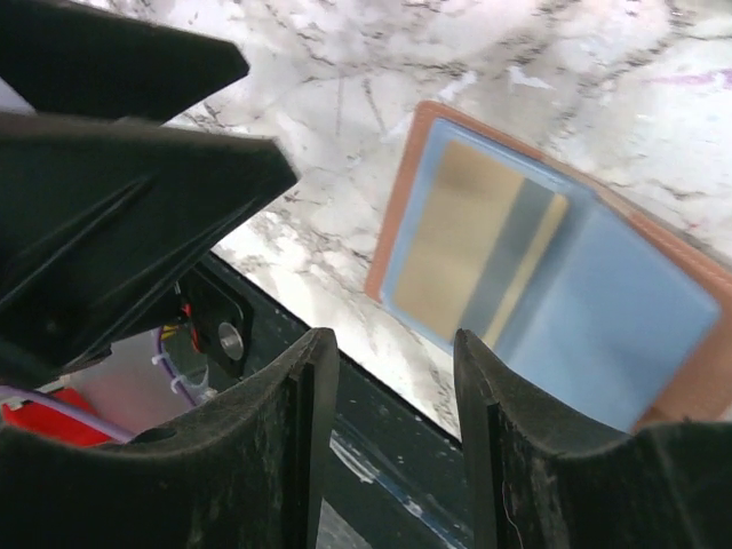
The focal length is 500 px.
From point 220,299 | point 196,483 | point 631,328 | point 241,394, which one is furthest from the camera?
point 220,299

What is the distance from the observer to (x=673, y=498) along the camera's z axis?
30 mm

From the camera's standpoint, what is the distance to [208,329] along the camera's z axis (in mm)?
404

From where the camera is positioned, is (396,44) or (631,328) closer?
(631,328)

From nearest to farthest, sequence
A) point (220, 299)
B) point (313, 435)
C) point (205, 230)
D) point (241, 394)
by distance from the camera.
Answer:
point (241, 394) < point (313, 435) < point (205, 230) < point (220, 299)

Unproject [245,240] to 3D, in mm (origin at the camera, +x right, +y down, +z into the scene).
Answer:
(-80, -23, 344)

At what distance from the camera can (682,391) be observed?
0.559ft

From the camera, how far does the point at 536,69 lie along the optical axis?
178 mm

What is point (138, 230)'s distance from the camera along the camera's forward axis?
5.14 inches

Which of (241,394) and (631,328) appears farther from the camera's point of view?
(631,328)

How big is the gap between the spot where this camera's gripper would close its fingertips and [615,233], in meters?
0.092

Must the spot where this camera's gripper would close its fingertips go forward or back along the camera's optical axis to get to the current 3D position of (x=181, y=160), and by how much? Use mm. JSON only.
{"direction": "back", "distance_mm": 24}

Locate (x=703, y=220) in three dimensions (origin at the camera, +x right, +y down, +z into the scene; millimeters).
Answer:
(111, -18, 152)

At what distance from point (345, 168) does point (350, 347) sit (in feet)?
0.344

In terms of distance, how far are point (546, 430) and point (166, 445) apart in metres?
0.053

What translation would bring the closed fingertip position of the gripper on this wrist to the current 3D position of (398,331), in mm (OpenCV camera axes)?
(9, 11, 117)

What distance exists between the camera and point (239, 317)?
36.4cm

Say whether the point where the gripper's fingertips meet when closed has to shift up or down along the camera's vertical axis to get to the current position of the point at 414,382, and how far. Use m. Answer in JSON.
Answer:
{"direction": "down", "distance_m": 0.039}

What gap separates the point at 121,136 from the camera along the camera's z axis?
11.8 cm

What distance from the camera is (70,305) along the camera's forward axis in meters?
0.134

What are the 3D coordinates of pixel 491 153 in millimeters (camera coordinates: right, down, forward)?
(50, -48, 196)

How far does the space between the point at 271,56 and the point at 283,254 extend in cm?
11.4

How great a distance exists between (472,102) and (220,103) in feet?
0.606

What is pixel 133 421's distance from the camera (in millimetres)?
607

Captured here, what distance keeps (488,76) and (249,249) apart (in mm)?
206

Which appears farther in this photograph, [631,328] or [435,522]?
[435,522]

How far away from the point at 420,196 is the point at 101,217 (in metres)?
0.140
